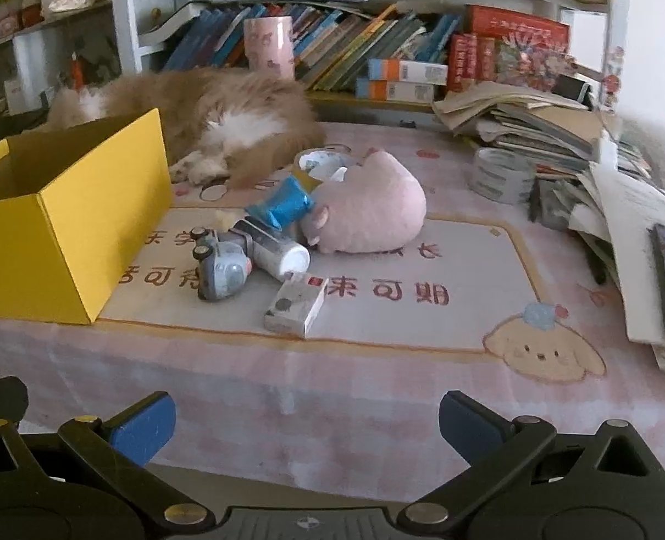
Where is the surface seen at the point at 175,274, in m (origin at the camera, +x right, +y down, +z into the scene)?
(-0.136, 0.003, 0.338)

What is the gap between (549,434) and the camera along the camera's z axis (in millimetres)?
74

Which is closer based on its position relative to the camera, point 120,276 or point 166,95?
point 120,276

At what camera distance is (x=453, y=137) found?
0.662 m

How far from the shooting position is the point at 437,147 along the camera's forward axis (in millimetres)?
613

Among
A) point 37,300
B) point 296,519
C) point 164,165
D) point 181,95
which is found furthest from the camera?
point 181,95

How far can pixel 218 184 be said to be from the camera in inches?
19.15

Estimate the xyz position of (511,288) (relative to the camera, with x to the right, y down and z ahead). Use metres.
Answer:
(0.154, 0.014, 0.329)

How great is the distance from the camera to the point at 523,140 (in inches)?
20.64

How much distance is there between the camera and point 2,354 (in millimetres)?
295

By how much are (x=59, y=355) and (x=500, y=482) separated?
33.0 centimetres

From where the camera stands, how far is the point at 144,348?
0.873 feet

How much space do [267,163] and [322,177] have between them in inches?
5.20

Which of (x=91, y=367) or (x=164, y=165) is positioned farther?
(x=164, y=165)

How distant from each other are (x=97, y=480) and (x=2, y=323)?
1.085 feet

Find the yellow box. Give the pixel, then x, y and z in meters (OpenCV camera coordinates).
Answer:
(46, 240), at (-0.195, -0.024, 0.232)

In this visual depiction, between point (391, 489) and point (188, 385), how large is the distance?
0.598 feet

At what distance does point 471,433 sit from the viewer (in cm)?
9.9
